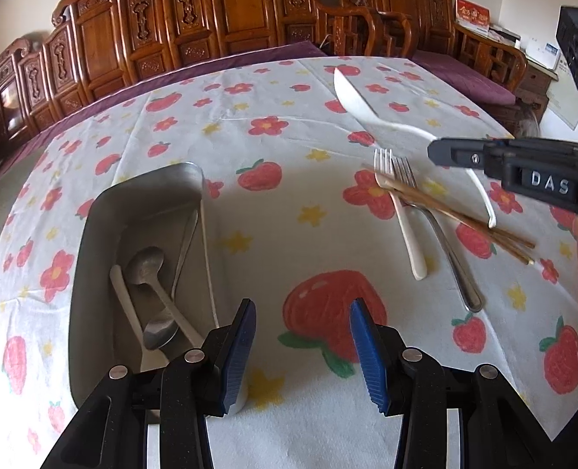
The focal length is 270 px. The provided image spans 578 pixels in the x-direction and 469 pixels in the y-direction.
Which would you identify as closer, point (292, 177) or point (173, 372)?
point (173, 372)

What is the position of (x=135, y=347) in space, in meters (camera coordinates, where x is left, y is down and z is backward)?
(0.127, 0.091, -0.177)

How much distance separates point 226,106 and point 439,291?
1.323ft

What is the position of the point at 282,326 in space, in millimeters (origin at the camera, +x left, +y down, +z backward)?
(5, 68, -186)

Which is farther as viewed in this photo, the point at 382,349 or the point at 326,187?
the point at 326,187

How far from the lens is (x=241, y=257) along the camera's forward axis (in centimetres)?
22.4

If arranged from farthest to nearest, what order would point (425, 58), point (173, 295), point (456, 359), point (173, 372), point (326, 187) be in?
1. point (425, 58)
2. point (326, 187)
3. point (173, 295)
4. point (456, 359)
5. point (173, 372)

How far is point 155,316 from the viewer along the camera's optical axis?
0.186m

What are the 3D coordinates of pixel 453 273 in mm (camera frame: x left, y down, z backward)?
(-144, 34, -200)

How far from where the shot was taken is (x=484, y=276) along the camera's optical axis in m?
0.195

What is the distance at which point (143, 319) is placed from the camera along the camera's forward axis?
191mm

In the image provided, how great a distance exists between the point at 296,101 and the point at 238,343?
39.3 cm

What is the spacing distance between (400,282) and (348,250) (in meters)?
0.053

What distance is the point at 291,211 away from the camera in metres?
0.251

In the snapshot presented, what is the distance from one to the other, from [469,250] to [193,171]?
269 millimetres

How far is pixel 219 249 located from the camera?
0.220 meters

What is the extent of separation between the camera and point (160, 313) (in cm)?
18.9

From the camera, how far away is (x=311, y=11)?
0.888 m

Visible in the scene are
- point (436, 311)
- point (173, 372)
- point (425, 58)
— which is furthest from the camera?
point (425, 58)

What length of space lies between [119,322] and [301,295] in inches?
6.39

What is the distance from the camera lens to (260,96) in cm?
40.9

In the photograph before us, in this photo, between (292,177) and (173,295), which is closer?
(173,295)

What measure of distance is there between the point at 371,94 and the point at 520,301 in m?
0.396
